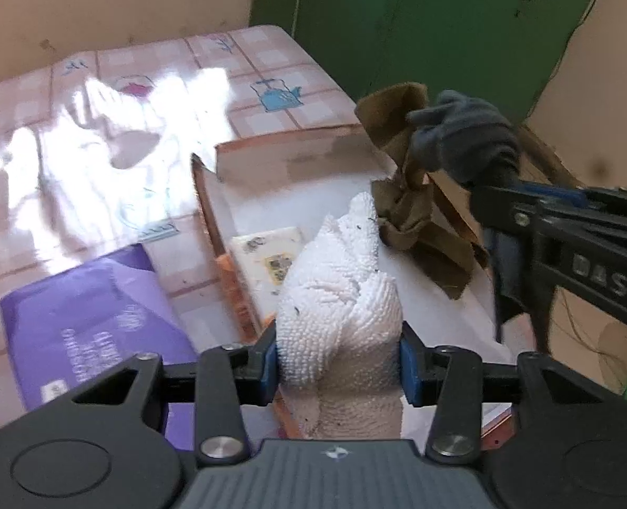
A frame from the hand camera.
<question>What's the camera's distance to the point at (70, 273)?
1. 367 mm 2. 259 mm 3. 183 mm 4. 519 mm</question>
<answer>3. 183 mm</answer>
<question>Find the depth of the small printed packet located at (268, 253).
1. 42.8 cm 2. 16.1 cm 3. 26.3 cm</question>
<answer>3. 26.3 cm</answer>
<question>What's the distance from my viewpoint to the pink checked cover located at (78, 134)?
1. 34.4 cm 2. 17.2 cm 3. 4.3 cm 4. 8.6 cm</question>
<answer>1. 34.4 cm</answer>
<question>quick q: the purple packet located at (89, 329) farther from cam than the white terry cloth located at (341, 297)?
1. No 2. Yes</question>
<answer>2. Yes</answer>
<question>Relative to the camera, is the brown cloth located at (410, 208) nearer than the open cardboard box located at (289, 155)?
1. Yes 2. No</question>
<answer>1. Yes</answer>
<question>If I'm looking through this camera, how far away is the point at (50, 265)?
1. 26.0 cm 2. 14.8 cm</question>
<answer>1. 26.0 cm</answer>
